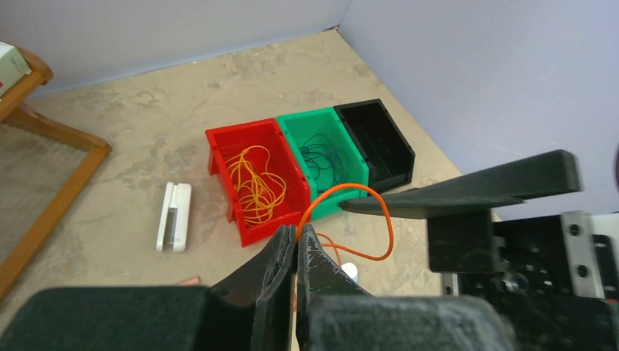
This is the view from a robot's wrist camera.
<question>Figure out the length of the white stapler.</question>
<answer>9.0 cm</answer>
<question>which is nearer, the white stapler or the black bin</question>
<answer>the white stapler</answer>
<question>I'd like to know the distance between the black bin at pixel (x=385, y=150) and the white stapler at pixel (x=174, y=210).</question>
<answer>42.0 cm</answer>
